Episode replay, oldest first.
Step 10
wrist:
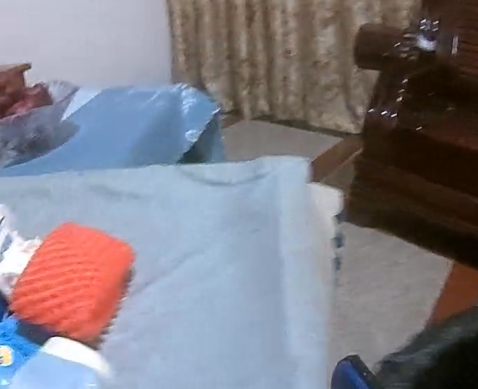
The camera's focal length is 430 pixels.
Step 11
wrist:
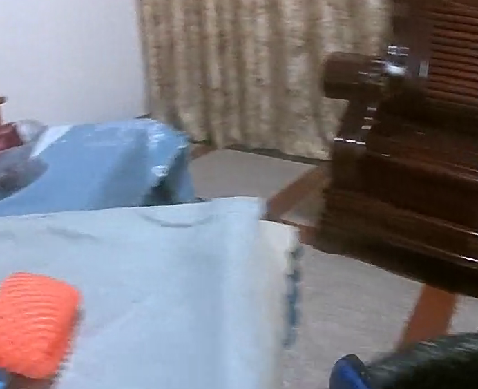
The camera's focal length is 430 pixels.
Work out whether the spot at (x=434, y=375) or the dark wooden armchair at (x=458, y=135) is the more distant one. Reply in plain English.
It would be the dark wooden armchair at (x=458, y=135).
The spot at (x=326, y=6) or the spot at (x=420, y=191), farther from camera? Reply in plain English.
the spot at (x=326, y=6)
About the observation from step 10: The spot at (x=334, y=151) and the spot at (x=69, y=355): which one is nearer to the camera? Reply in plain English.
The spot at (x=69, y=355) is closer.
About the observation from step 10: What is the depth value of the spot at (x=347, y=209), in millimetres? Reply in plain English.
That's 1376 millimetres.
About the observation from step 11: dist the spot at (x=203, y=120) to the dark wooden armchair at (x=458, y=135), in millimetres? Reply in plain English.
approx 1497 millimetres
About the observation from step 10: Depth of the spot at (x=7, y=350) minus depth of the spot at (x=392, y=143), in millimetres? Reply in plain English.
Estimated -944 millimetres.
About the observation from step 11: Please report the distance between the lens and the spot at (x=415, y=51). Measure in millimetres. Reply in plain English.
1542 millimetres.
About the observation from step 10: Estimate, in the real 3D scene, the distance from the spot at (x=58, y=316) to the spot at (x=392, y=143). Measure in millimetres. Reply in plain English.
Just about 1129 millimetres.
